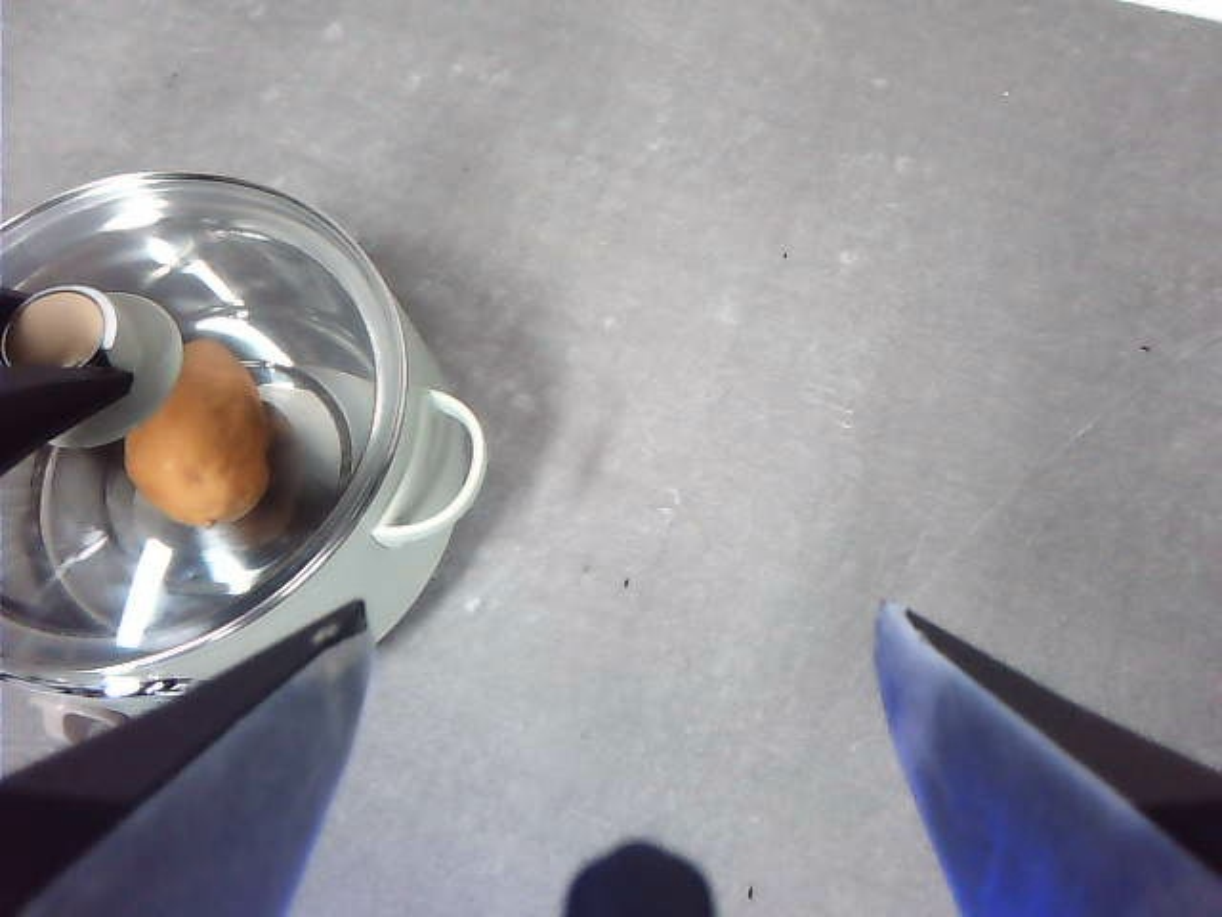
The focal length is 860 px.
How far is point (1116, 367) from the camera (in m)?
0.518
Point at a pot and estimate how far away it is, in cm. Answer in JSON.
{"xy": [430, 501], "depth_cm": 39.8}
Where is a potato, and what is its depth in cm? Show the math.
Pixel: (199, 442)
Opposite edges: (164, 515), (252, 376)
Apparent size = sqrt((252 - 164)**2 + (515 - 376)**2) = 165 px
True size ~ 7.8 cm
Depth = focal length * true size / apparent size = 860 * 7.8 / 165 = 40.7 cm
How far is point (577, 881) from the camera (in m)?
0.425
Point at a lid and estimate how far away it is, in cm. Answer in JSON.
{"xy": [287, 287], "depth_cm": 43.8}
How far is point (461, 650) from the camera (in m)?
0.468
